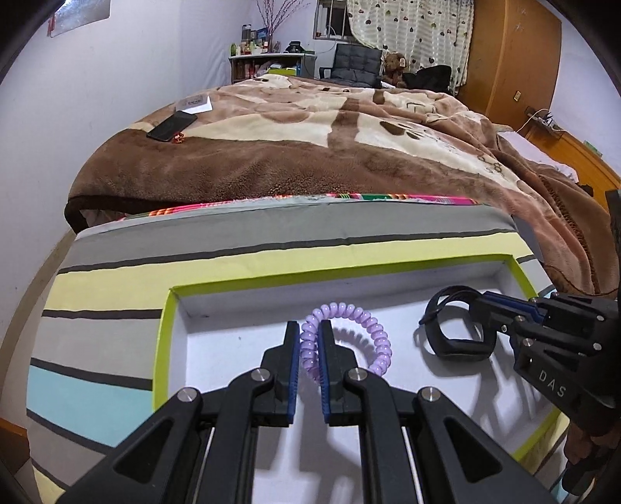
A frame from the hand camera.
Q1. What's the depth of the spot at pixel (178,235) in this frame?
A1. 0.19 meters

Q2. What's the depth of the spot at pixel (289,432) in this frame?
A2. 0.10 meters

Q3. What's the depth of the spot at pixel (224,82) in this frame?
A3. 1.62 meters

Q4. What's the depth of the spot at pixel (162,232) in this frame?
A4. 0.19 meters

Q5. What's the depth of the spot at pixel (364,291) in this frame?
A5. 0.15 meters

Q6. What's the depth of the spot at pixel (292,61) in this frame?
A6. 1.58 meters

